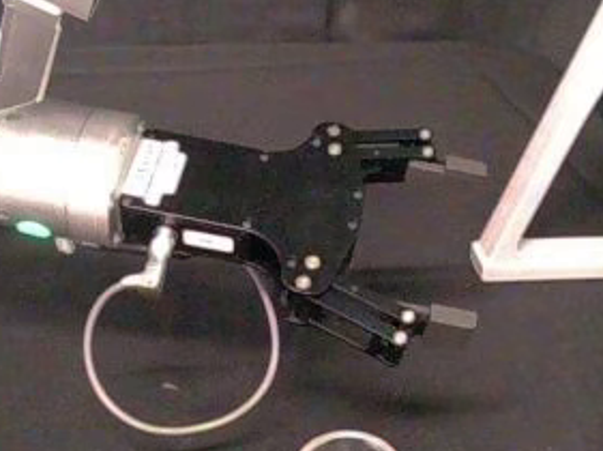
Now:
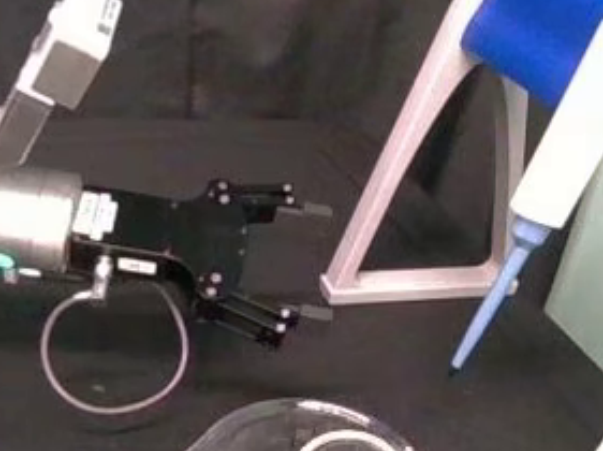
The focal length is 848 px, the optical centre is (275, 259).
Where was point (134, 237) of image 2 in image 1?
[204, 202]
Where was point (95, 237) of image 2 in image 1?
[151, 201]
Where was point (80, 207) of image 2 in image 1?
[136, 159]
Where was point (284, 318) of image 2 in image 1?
[406, 324]
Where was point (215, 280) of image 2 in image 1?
[311, 265]
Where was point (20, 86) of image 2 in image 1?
out of view
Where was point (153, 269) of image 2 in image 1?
[230, 246]
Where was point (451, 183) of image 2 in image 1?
out of view
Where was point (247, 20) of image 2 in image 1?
out of view
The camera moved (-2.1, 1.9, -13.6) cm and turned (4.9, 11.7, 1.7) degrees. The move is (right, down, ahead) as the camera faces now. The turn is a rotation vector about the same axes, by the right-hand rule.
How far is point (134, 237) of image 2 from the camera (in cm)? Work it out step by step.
In image 1: (204, 202)
Lens distortion: small
Without the rotation = (204, 202) rotated by (-4.9, -11.7, -1.7) degrees = (24, 279)
Disparity in x = 24 − 134 = -110 px
Pixels from centre = 24 − 275 = -251 px
Depth = (focal length × move right − pixels from centre × move ahead) ÷ disparity = (848 × (-2.1) − (-251) × (-13.6)) ÷ (-110) = (-1780.8 − 3413.6) ÷ (-110) = -5194.4 ÷ (-110) = 47.2 cm
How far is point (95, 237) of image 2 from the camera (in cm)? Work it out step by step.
In image 1: (151, 201)
Lens distortion: small
Without the rotation = (151, 201) rotated by (-4.9, -11.7, -1.7) degrees = (-34, 279)
Disparity in x = -34 − 95 = -129 px
Pixels from centre = -34 − 275 = -309 px
Depth = (focal length × move right − pixels from centre × move ahead) ÷ disparity = (848 × (-2.1) − (-309) × (-13.6)) ÷ (-129) = (-1780.8 − 4202.4) ÷ (-129) = -5983.2 ÷ (-129) = 46.4 cm
